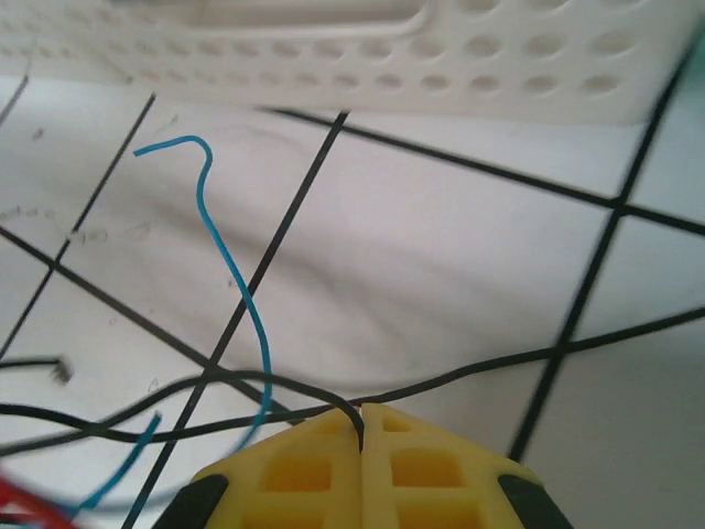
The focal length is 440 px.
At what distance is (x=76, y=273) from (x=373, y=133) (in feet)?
0.462

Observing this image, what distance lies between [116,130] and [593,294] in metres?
0.212

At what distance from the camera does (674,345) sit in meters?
0.112

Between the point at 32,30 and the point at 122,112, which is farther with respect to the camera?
the point at 122,112

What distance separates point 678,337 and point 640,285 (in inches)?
0.62

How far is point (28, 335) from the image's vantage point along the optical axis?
18.7 centimetres

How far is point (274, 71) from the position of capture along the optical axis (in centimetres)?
14.5

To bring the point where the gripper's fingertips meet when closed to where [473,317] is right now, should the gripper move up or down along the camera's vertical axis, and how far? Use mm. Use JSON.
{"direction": "up", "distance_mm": 20}

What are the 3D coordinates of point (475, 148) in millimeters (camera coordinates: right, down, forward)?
(41, -40, 145)

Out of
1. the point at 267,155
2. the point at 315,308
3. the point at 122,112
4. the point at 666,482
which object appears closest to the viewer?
the point at 666,482

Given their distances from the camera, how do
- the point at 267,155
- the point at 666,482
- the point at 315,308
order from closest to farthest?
the point at 666,482, the point at 315,308, the point at 267,155

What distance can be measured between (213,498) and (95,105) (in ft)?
0.734

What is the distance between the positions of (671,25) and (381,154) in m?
0.087

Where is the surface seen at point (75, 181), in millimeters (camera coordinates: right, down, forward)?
(-132, -42, 205)

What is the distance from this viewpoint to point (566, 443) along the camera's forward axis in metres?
0.113

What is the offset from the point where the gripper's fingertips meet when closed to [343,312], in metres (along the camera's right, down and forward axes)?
(-0.005, -0.020, 0.051)

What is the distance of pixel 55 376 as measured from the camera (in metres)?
0.175

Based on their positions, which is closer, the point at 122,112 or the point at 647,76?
the point at 647,76

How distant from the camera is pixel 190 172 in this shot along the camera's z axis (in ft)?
0.600

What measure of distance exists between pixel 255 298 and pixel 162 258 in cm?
4.8

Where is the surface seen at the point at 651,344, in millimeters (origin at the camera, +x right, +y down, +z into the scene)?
(79, 20, 113)

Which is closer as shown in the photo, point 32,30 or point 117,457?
point 117,457

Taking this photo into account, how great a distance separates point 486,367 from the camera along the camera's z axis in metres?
0.125

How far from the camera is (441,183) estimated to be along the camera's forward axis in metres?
0.145

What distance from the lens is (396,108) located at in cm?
15.1

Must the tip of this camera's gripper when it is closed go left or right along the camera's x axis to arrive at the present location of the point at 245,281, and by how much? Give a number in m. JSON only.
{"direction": "left", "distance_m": 0.041}

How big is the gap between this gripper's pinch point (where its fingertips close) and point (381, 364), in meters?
0.043
